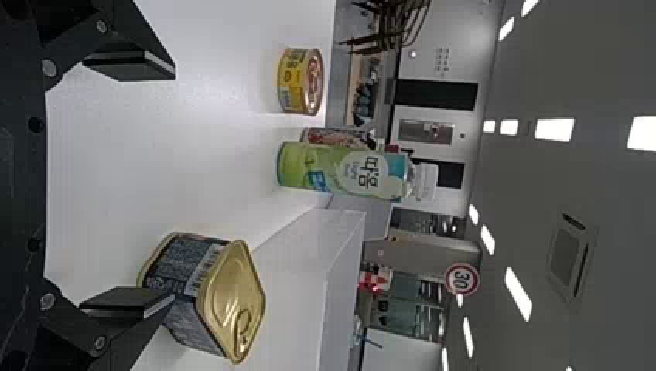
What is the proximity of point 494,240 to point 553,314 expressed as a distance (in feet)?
9.475

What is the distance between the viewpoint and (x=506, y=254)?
5.752 meters

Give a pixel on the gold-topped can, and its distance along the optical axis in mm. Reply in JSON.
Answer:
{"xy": [231, 302], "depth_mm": 229}

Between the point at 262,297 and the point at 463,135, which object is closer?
the point at 262,297

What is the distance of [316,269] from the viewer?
32.4 cm

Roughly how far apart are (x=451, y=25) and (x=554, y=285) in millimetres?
7335

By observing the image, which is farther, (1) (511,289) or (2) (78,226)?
(1) (511,289)

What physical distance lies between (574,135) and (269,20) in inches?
188.73

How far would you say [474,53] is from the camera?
886.1cm

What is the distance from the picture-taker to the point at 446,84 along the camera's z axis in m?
9.346

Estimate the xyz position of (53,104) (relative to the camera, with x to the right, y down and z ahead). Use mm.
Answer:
(-119, -35, 143)

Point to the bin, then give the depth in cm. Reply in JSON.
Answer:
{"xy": [310, 271], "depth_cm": 32.1}

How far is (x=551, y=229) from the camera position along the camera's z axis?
4237 millimetres

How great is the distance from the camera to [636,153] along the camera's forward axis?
9.410 feet

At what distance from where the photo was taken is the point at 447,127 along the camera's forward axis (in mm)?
9729

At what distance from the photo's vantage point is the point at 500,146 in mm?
7286

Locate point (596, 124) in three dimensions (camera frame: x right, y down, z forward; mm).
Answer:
(2882, -646, 3565)

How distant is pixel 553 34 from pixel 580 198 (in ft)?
9.845

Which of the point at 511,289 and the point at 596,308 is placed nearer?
the point at 596,308
